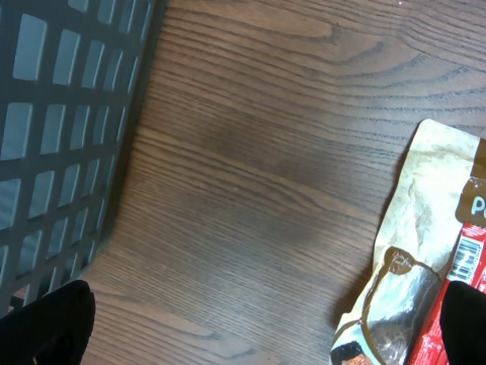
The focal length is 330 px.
Q1. How much farther forward along the tool axis is the grey basket at (42, 59) than the fingertips in cm? A rough figure will do.
A1. Around 8 centimetres to go.

Q2. What would it take, sideways and vertically, for the arm to point at the grey basket at (42, 59) in cm? A rough figure will do.
A2. Jog 9 centimetres left and 6 centimetres up.

